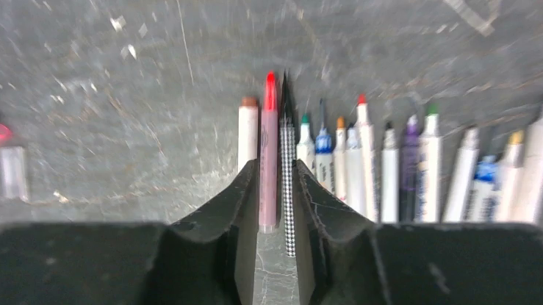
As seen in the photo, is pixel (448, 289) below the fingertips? Yes.
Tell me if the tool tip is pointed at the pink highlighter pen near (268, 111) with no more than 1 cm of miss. No.
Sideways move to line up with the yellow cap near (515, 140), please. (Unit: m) 0.141 m right.
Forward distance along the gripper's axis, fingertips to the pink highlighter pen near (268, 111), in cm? Roughly 6.0 cm ahead of the tips.
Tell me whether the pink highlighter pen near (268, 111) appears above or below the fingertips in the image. In the image, the pink highlighter pen near (268, 111) is above the fingertips.
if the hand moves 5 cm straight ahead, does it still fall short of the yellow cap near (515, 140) No.
